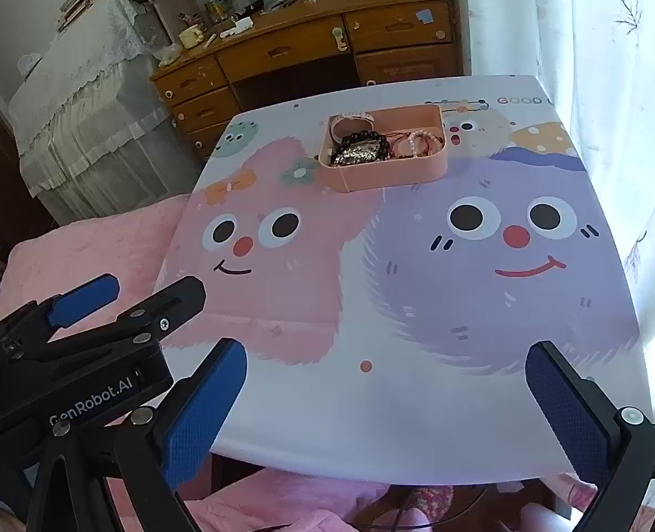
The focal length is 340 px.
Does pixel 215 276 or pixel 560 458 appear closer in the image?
pixel 560 458

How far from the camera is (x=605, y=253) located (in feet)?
0.976

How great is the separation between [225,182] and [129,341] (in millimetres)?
529

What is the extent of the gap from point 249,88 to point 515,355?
4.345ft

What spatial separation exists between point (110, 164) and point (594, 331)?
6.376 ft

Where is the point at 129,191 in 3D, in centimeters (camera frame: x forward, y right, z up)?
(160.0, -111.4, 38.4)

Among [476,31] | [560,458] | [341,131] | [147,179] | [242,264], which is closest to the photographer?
[560,458]

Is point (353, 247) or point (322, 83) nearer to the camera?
point (353, 247)

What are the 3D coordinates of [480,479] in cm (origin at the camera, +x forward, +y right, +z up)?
(24.5, 13.2, -20.3)

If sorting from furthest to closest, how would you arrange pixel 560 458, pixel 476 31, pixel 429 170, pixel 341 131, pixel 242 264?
pixel 476 31 → pixel 341 131 → pixel 242 264 → pixel 429 170 → pixel 560 458

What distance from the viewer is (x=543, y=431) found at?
9.55 inches

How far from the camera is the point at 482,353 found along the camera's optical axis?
305mm

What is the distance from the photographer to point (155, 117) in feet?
4.289

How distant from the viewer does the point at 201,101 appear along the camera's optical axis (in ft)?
4.014

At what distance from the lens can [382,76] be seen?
40.72 inches

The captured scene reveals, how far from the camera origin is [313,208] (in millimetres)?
482

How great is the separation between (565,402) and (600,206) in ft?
1.302

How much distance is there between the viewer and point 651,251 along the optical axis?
0.692ft

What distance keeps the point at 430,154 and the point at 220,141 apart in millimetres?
466

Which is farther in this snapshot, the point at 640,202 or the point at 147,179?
the point at 147,179

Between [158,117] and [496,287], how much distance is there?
1.565 meters

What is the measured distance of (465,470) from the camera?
25.4 cm

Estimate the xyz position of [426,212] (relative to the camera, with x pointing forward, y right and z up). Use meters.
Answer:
(0.414, 0.126, 0.068)
